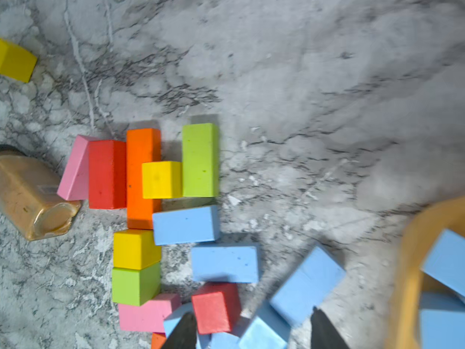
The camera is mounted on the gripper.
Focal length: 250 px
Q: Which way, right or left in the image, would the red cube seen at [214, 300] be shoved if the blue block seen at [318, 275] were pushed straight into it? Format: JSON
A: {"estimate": "left"}
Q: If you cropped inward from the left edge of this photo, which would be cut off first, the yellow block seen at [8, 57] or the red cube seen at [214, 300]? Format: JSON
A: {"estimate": "the yellow block"}
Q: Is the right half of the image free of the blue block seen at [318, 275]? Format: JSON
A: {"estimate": "no"}
